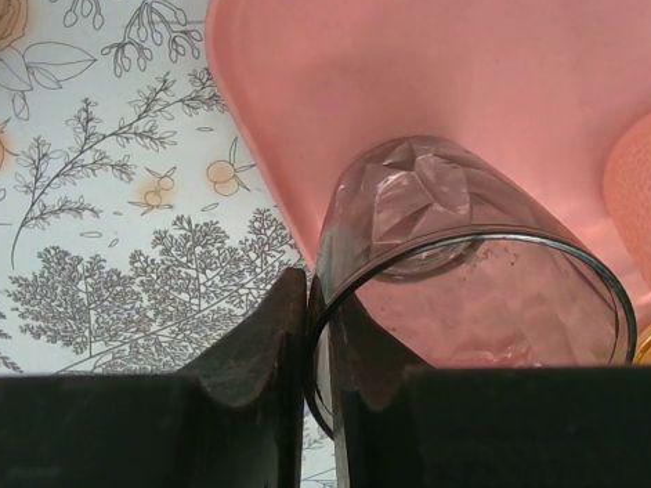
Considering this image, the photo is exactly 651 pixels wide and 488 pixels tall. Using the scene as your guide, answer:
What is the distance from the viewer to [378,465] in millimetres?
54

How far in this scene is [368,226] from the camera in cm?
13.8

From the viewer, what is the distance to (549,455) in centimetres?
3.2

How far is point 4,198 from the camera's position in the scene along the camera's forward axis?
0.21m

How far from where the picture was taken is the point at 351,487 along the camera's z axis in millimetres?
62

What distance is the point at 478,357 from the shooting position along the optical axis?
15.9cm

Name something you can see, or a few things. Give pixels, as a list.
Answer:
- smoky tumbler (455,256)

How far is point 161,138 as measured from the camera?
0.20 m

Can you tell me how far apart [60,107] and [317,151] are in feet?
0.32

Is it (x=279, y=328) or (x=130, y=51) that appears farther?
(x=130, y=51)

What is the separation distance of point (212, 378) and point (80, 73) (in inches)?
6.17

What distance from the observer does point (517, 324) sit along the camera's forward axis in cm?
15.7

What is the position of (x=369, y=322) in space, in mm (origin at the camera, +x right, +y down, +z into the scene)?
(8, 15, 105)

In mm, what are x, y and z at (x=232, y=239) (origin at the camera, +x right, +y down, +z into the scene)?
(-38, -2, 224)

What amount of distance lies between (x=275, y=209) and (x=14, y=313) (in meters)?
0.13

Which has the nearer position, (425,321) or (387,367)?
(387,367)

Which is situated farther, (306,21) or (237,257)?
(237,257)

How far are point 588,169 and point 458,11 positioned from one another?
79 mm
